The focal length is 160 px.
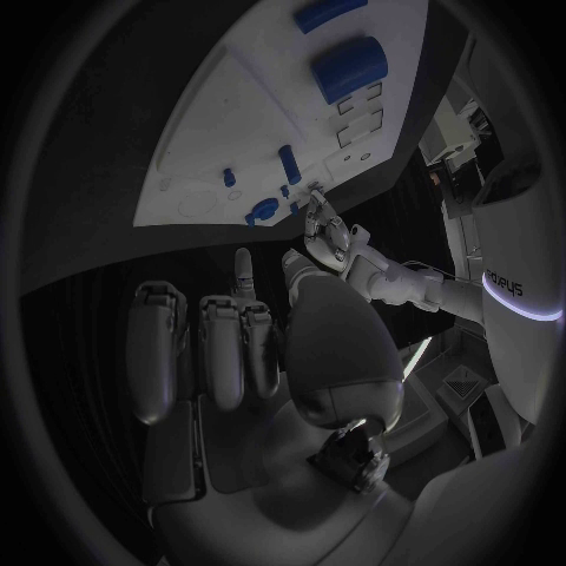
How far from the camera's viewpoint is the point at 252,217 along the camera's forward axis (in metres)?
0.340

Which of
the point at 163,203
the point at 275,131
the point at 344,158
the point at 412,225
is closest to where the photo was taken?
the point at 275,131

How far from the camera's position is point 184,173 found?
0.442ft

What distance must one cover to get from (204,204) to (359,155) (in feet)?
0.948

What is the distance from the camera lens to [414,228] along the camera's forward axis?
0.993m

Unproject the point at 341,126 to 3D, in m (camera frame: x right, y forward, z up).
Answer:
(0.076, 0.150, 0.153)

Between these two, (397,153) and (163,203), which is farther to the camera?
(397,153)

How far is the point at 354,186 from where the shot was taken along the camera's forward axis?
16.94 inches

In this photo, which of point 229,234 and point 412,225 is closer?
point 229,234

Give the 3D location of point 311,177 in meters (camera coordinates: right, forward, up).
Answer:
(0.064, 0.278, 0.163)

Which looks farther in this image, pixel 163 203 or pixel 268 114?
pixel 163 203

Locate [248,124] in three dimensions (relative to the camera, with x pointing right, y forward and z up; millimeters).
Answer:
(-28, 117, 117)

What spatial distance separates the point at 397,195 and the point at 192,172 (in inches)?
57.83

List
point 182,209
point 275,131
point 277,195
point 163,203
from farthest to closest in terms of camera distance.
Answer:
point 277,195, point 182,209, point 163,203, point 275,131

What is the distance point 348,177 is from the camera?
336 mm

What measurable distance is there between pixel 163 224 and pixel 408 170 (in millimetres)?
1594

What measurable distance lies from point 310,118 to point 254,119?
78 millimetres

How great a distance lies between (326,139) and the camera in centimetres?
19.3

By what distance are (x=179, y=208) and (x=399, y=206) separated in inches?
57.59

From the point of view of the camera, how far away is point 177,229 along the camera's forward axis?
25.8 cm

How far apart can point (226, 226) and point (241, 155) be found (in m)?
0.226

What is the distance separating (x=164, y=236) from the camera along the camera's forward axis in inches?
9.97

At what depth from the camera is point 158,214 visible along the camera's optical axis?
18.5cm
